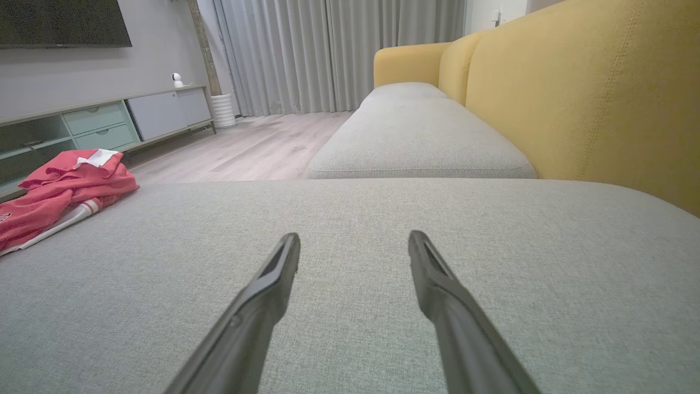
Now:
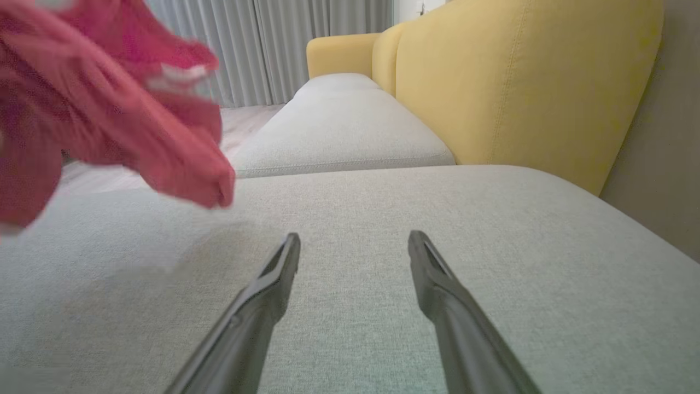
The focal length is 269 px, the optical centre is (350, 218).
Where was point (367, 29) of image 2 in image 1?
[436, 39]
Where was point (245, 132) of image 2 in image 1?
[310, 136]
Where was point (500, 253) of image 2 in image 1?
[609, 272]
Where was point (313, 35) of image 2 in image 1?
[380, 45]
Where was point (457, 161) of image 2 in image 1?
[539, 174]
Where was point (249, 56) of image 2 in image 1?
[318, 66]
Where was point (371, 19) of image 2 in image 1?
[440, 29]
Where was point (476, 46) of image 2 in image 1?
[570, 57]
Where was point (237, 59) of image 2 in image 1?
[307, 68]
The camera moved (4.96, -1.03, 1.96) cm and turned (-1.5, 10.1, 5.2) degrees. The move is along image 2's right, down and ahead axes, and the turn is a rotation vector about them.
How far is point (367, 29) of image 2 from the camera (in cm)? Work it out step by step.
Match in image 1: (436, 39)
Lens distortion: small
Corrected for the turn = (436, 39) rotated by (1.5, -10.1, -5.2) degrees = (371, 30)
Parallax in x = 371 - 367 = 4 px, too small to triangulate
Depth by eye ≈ 315.6 cm
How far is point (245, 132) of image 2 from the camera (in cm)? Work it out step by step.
Match in image 1: (310, 136)
Lens distortion: small
Corrected for the turn = (310, 136) rotated by (1.5, -10.1, -5.2) degrees = (251, 131)
Parallax in x = 251 - 245 = 6 px, too small to triangulate
Depth by eye ≈ 234.5 cm
